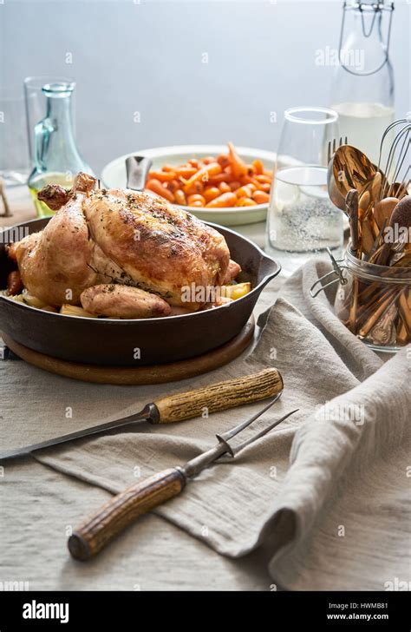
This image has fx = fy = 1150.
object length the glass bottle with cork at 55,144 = 0.19m
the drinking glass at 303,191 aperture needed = 0.07m
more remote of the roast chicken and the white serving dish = the white serving dish
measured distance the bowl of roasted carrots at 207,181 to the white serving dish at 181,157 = 0.12m
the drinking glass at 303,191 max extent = 0.22m
